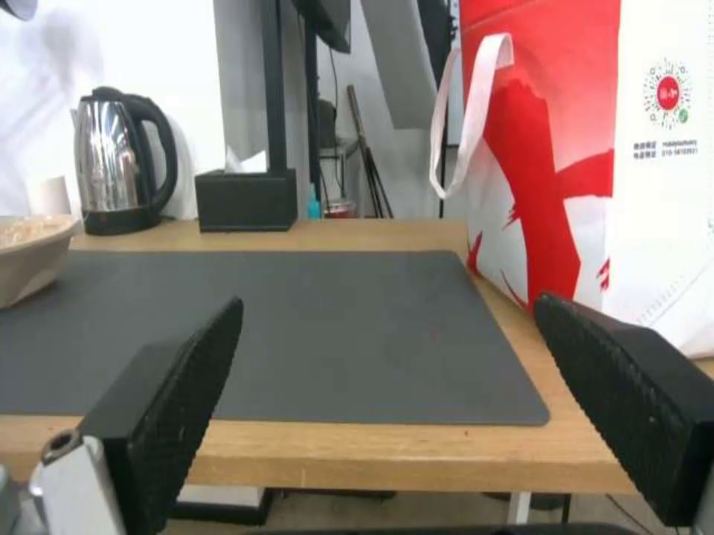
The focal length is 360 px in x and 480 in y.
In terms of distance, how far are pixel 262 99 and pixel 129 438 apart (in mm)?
1119

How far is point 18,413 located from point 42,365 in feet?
0.23

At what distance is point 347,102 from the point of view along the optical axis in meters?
3.27

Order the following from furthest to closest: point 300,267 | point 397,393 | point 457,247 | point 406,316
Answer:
point 457,247 > point 300,267 > point 406,316 > point 397,393

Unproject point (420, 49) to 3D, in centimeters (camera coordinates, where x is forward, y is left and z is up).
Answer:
(153.5, -26.0, 70.1)

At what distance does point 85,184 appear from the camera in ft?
2.52

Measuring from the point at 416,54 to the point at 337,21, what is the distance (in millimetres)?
507

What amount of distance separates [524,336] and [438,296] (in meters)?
0.12

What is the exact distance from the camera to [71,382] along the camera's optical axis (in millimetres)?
339

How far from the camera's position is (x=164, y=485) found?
0.249 feet

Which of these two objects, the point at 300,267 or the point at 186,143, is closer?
the point at 300,267

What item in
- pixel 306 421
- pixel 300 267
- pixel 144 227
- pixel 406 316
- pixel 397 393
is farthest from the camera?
pixel 144 227

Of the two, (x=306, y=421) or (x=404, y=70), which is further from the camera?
(x=404, y=70)

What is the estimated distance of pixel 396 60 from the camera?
1.77 metres

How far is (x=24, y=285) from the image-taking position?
1.584 feet

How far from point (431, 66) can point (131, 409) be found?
168.7 cm

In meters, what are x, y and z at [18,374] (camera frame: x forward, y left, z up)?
(0.352, 0.333, -0.076)

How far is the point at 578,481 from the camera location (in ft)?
0.84

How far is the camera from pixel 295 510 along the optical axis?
120.6cm

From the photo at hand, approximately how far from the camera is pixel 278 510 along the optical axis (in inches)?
47.44

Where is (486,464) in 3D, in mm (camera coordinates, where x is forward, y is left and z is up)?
(257, -90, -104)

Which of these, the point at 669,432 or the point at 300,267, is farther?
the point at 300,267

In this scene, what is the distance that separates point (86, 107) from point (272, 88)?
0.40 metres
